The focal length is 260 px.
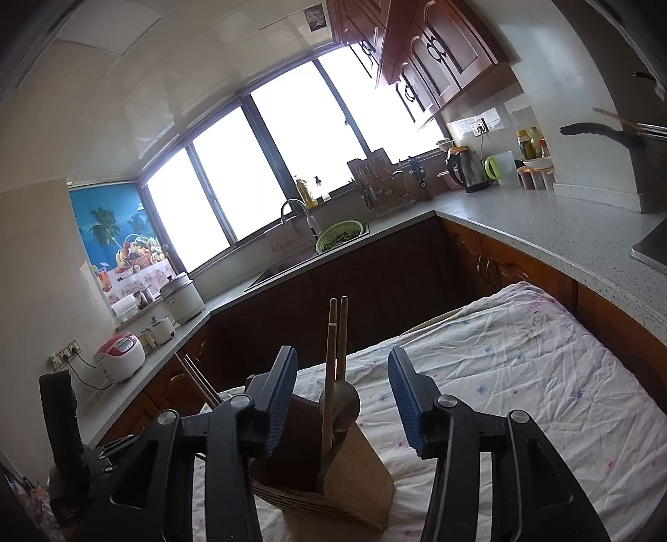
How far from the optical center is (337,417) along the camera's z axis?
152 millimetres

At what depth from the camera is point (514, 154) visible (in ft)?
2.797

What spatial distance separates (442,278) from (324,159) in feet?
4.154

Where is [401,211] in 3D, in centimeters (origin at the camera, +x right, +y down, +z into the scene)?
(38.0, -45.6, 148.3)

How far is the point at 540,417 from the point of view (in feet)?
0.625

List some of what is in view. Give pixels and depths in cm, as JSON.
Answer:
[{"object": "holder", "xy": [334, 484], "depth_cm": 13.9}]

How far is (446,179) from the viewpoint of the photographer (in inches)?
56.57

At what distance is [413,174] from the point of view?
56.35 inches

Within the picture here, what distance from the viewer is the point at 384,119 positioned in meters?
1.659

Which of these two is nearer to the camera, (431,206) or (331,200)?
(431,206)

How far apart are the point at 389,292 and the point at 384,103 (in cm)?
147.8

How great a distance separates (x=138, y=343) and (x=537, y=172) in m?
1.964

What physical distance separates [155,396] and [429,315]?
1.465m

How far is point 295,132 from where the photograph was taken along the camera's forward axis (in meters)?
1.754

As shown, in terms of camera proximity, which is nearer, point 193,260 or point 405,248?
point 405,248

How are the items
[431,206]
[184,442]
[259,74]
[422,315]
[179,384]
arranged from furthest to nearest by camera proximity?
[259,74], [422,315], [431,206], [179,384], [184,442]

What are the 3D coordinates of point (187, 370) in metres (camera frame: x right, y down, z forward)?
(-0.168, 0.094, 0.239)

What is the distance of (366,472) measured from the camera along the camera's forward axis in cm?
17.3
